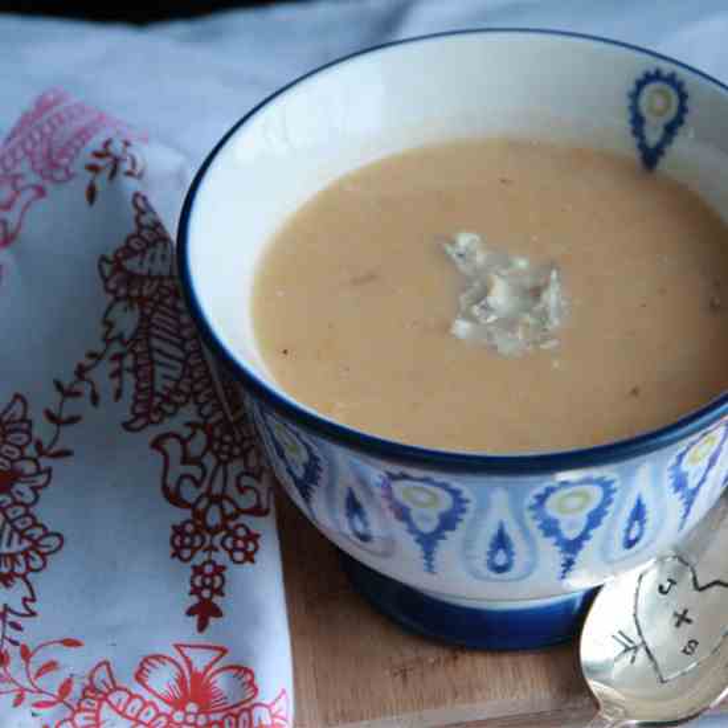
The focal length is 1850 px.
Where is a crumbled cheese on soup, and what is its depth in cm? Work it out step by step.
Pixel: (506, 298)
Endpoints: (446, 241), (555, 346)
Apparent size = sqrt((555 - 446)**2 + (346 - 241)**2) = 151 px
Physical size ~ 2.9 cm
Distance from the camera = focal length * physical size / apparent size = 1850 * 2.9 / 151 = 35.5 cm
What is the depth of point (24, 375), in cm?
41.2
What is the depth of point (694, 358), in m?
0.344
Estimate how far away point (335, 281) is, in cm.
37.0
